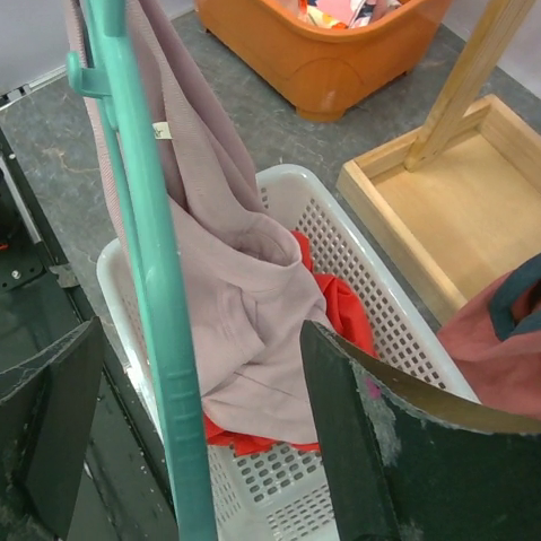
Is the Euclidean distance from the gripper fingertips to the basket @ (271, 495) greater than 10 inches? Yes.
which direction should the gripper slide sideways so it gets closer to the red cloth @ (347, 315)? Right.
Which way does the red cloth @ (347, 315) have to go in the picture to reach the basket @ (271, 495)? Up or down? Down.
